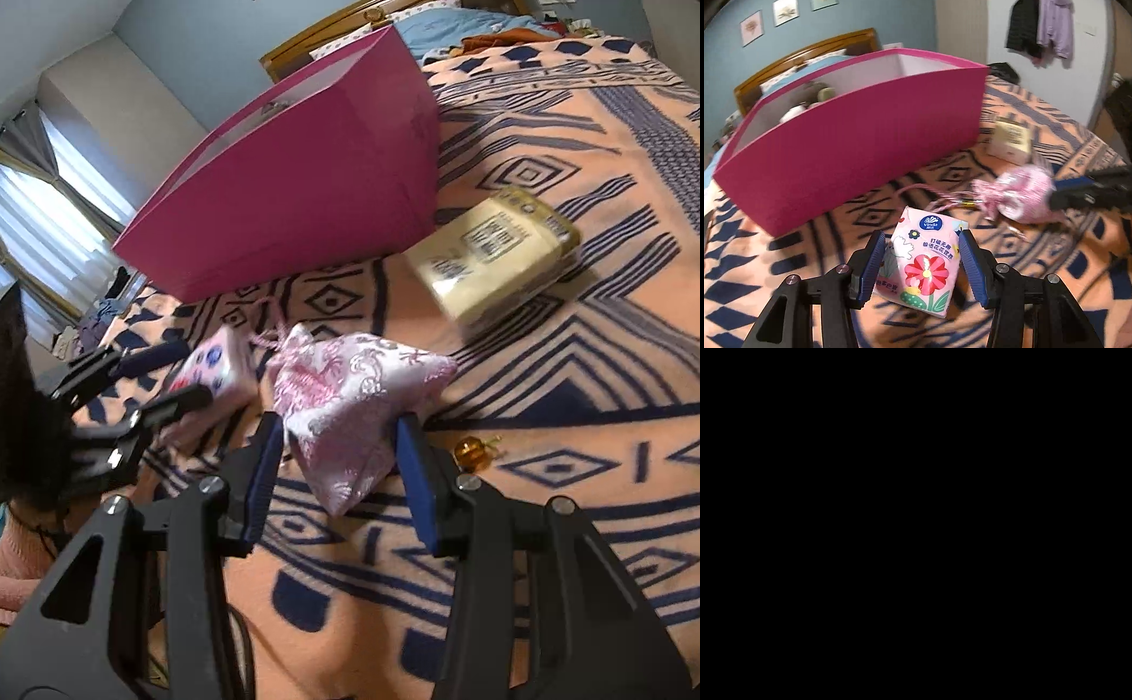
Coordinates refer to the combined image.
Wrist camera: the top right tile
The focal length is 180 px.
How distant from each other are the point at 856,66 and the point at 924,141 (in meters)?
0.241

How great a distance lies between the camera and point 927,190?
0.599 feet

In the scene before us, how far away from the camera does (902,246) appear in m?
0.117

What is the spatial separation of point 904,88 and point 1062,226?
0.197 m

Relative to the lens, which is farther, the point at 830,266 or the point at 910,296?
the point at 830,266

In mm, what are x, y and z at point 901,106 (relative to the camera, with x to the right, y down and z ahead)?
(-14, -57, 144)

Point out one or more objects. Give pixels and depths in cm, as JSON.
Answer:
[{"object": "pink box", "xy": [863, 146], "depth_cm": 15.0}, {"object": "tissue pack", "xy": [921, 263], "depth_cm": 10.8}]

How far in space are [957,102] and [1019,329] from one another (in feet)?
0.609

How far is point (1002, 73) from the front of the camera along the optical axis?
1.241 metres

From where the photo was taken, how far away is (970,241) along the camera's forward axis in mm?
101

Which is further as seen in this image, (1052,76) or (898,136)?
(1052,76)

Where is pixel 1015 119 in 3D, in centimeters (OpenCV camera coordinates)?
(17.3, -10.2, 28.1)

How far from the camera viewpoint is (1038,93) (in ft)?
3.859

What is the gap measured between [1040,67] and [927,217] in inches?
63.67

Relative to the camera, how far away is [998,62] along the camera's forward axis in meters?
1.257

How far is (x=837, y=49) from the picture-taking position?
57.79 inches

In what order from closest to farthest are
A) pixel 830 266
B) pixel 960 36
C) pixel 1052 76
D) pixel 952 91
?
1. pixel 830 266
2. pixel 952 91
3. pixel 1052 76
4. pixel 960 36

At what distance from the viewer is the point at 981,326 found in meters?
0.087
